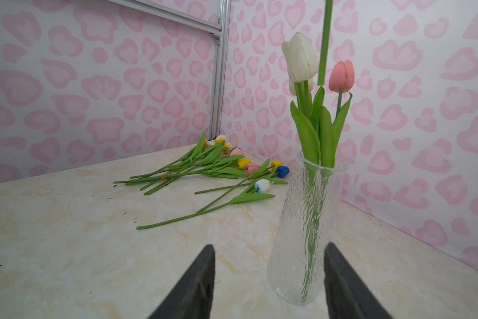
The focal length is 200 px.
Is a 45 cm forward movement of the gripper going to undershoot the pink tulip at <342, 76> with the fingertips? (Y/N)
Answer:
N.
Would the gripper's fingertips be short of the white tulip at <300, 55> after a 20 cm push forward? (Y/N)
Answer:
N.
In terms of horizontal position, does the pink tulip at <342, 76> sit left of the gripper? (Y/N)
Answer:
N.
